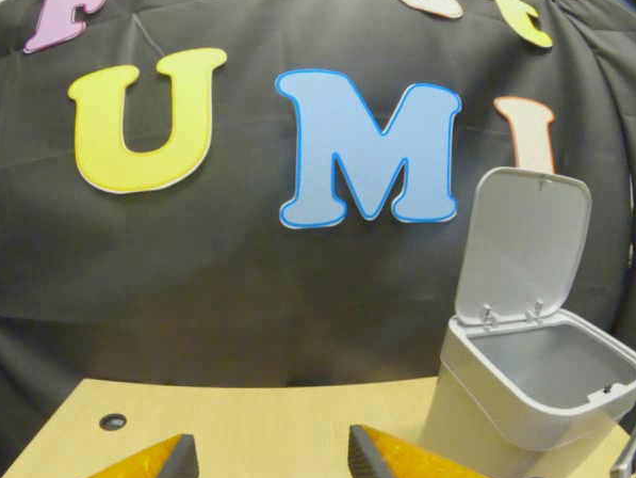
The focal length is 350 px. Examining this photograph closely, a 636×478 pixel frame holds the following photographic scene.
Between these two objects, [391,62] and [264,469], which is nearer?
[264,469]

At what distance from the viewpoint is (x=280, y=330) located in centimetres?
60.0

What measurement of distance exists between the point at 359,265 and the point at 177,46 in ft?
1.882

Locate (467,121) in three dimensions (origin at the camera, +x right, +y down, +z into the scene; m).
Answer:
(0.295, -0.266, 0.586)

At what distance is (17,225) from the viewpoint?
493 mm

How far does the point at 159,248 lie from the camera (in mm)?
549

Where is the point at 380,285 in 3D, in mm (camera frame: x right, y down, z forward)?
(115, 92, 605)

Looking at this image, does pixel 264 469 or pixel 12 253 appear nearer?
pixel 264 469

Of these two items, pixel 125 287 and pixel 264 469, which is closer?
pixel 264 469

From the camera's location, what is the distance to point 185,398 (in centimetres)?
56.1

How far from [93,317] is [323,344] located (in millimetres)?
460

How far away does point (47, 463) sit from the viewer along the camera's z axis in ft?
0.962

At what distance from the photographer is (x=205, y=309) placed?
0.575 meters

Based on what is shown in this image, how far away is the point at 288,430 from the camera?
0.492 meters

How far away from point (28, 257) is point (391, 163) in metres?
0.729

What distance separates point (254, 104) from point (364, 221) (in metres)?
0.299

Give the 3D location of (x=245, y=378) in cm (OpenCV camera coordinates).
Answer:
(-13.7, 30.8, 60.3)

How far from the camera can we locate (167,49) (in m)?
0.504

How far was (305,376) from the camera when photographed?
61.8 centimetres

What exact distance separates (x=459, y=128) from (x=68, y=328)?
2.950 feet

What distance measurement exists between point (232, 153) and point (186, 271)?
0.809 ft
